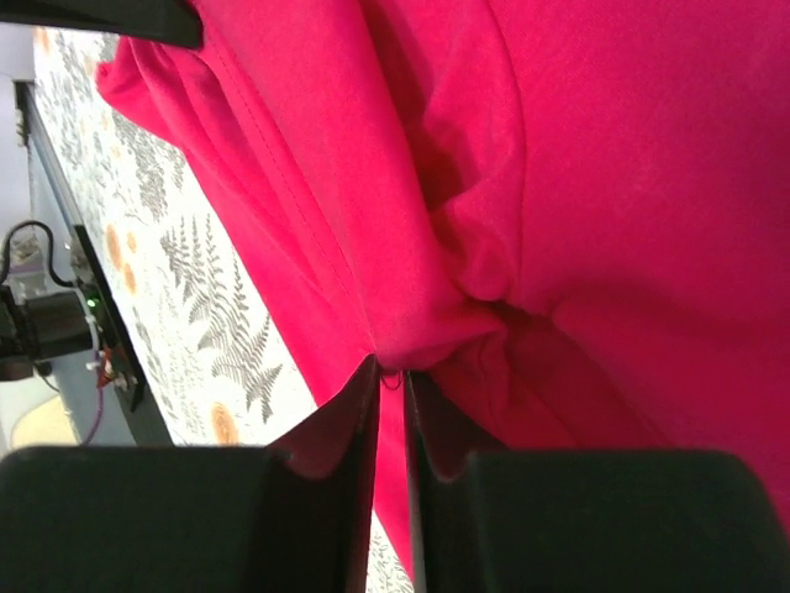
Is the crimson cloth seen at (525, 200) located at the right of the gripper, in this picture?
yes
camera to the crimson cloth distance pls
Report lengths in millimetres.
108
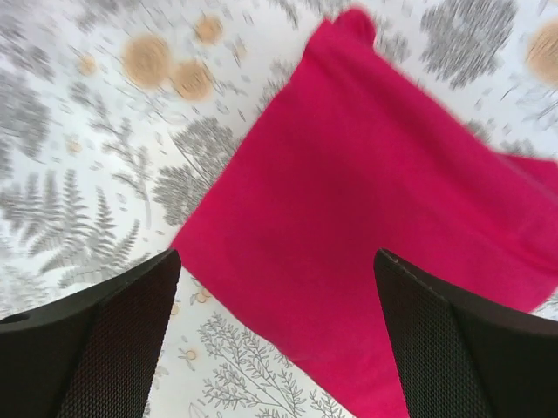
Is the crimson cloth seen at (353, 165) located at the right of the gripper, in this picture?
yes
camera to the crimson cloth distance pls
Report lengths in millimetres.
231
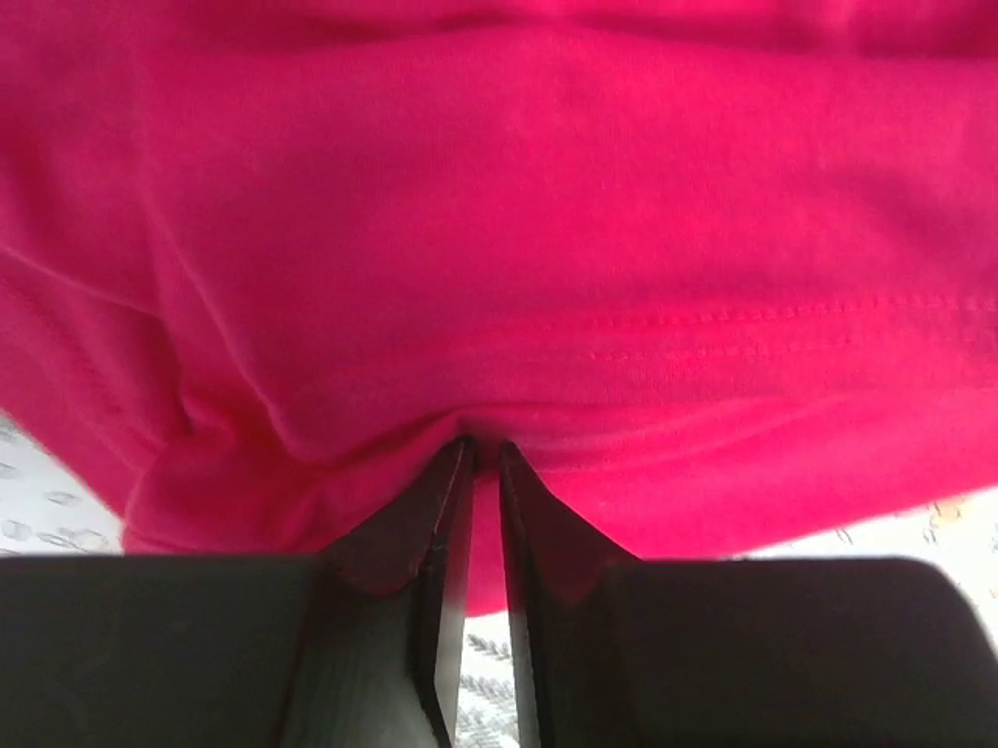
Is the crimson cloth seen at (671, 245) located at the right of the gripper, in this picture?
yes
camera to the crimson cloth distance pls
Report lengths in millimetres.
118
